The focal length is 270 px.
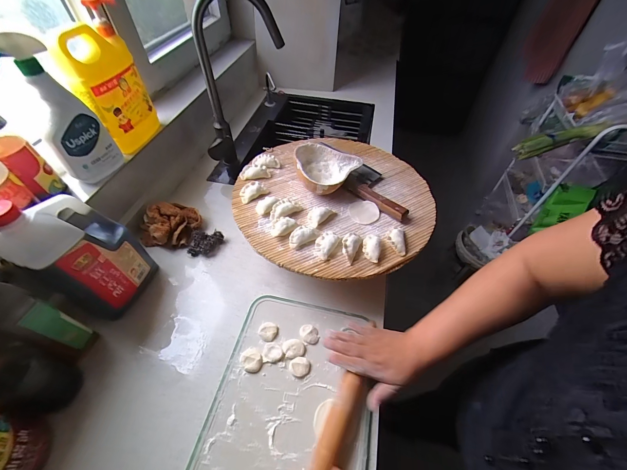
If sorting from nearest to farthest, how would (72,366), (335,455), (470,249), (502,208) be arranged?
(335,455) < (72,366) < (470,249) < (502,208)

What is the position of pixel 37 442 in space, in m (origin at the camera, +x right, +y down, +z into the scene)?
(-0.383, 0.288, 0.376)

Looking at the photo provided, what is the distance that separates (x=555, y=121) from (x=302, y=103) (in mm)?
1234

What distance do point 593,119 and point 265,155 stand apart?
1.183m

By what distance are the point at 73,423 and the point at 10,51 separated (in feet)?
1.902

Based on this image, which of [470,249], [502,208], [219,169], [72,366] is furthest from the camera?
[502,208]

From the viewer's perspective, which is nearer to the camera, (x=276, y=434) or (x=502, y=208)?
(x=276, y=434)

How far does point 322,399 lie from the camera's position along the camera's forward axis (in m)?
0.444

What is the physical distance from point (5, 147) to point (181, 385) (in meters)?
0.524

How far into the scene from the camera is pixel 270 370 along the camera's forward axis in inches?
18.43

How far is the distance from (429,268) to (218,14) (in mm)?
1470

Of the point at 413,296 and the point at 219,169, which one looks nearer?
the point at 219,169

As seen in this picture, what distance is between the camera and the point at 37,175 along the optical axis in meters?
0.482

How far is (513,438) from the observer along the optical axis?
0.273 meters

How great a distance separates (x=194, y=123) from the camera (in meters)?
0.790

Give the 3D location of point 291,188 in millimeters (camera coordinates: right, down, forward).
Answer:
(-48, -103, 601)

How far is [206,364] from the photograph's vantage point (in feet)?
1.564

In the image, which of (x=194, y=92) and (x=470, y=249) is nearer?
(x=194, y=92)

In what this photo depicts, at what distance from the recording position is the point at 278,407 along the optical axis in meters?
0.436

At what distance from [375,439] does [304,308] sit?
238 mm

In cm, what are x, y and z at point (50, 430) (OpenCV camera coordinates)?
(-40.1, 29.9, 41.5)

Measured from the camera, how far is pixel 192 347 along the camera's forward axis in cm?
49.8

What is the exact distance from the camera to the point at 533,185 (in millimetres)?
1425
